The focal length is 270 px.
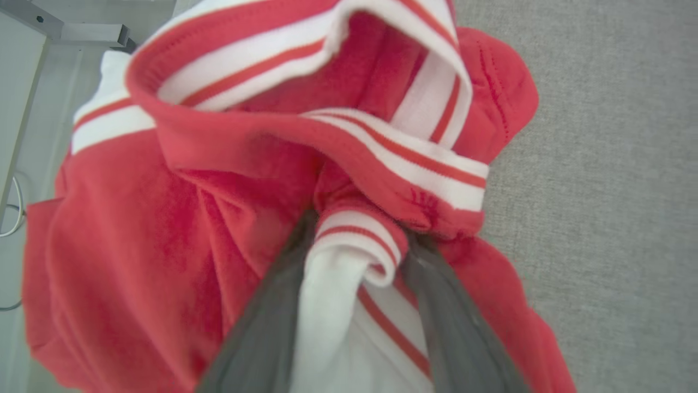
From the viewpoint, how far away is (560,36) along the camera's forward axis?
119mm

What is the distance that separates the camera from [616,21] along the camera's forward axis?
0.383 ft

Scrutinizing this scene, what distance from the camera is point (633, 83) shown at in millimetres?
112

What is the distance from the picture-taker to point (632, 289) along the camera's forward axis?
0.106 meters

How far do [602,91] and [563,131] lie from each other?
2.7 centimetres

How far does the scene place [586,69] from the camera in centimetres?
11.6

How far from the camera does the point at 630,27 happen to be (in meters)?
0.115

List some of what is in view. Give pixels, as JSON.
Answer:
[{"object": "thin cable", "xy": [20, 200]}, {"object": "garment", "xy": [163, 218]}]

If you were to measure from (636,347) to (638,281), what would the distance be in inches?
1.11

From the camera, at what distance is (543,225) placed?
112 millimetres

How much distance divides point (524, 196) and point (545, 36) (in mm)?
78

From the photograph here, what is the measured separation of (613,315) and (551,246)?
0.039 metres

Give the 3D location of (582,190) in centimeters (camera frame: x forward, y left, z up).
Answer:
(11.1, -10.0, 0.8)

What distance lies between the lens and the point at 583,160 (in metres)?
0.112

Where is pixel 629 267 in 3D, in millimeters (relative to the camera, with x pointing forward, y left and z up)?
(107, -119, -25)
